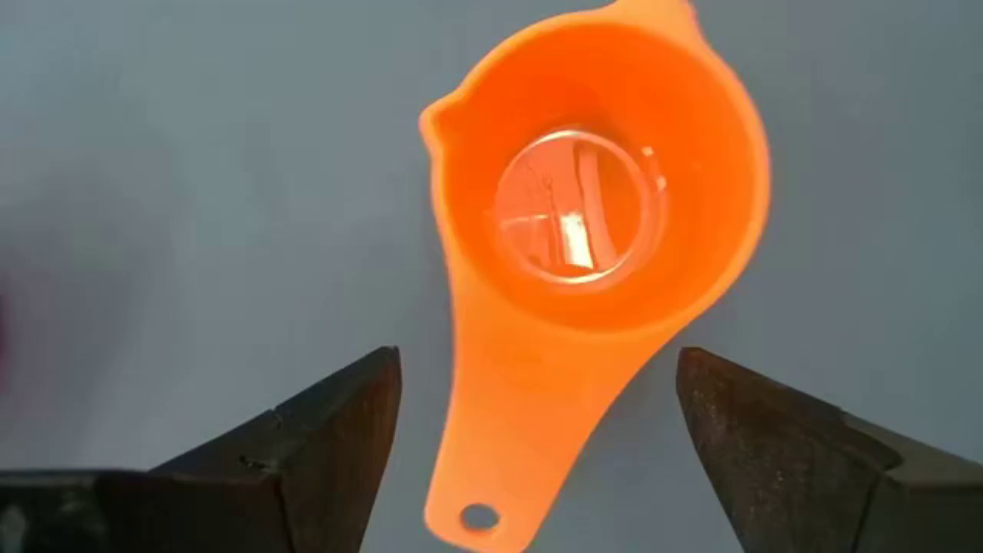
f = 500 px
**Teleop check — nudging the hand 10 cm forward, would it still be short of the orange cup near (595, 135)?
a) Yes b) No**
b)

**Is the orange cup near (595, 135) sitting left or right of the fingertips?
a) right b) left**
a)

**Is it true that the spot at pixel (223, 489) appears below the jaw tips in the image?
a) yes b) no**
a)

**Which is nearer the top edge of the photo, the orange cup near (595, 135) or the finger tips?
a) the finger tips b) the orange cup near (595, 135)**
b)

